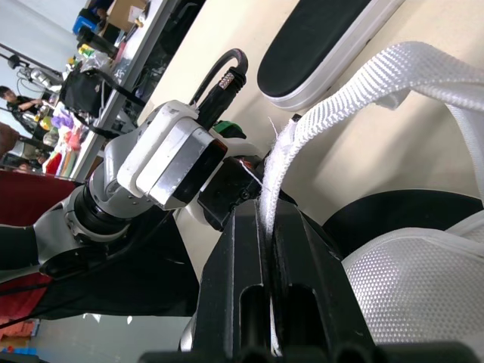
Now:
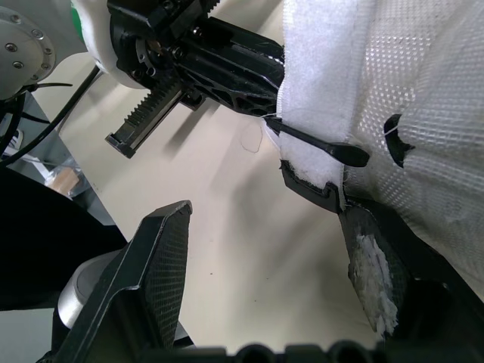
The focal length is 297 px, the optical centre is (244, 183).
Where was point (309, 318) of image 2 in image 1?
out of view
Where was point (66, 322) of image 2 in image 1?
[186, 350]
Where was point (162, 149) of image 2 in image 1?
hidden
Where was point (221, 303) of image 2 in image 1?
out of view
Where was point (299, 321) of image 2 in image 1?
out of view
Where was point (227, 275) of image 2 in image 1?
out of view
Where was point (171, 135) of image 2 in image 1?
hidden
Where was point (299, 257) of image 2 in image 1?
out of view
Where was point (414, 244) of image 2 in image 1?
on the gripper
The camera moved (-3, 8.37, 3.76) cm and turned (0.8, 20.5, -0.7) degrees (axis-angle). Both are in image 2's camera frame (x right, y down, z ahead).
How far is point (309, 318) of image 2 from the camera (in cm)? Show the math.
Match in image 1: out of view, so can't triangulate
Depth ≈ 12.1 cm
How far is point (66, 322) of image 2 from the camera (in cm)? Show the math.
Match in image 1: (186, 350)
Lens distortion: small
Without the rotation = (186, 350) rotated by (-0.8, -20.5, 0.7) degrees = (58, 380)
Shift in y = 380 - 322 = 58 px
Pixels from centre = 380 - 183 = 197 px
Depth = (focal length × move down - pixels from centre × move ahead) / shift = (297 × 8.37 - 197 × 3.76) / 58 = (2485.89 - 740.72) / 58 = 1745.17 / 58 = 30.1 cm
